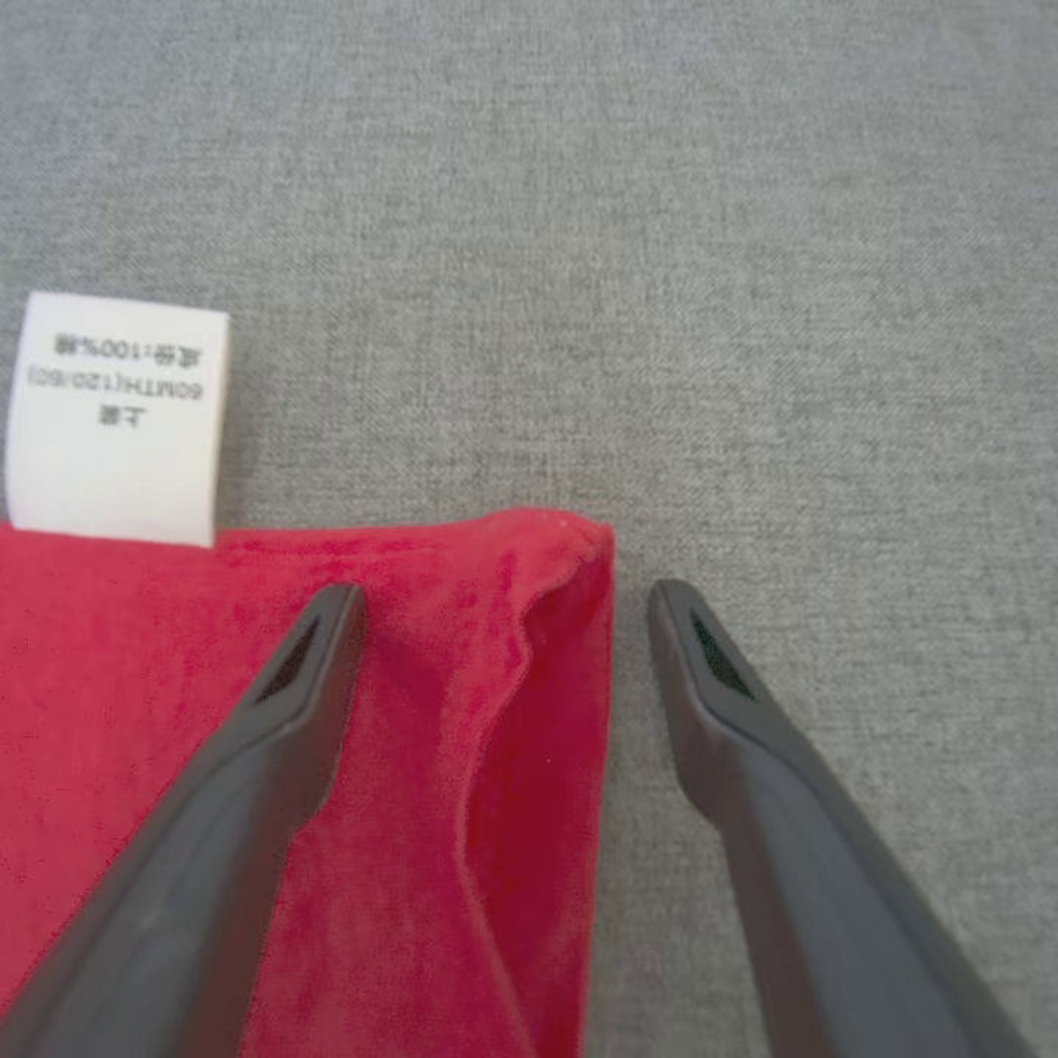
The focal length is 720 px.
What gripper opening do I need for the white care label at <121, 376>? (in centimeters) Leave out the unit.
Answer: 2.9
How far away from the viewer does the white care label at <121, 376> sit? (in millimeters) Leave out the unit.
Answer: 98
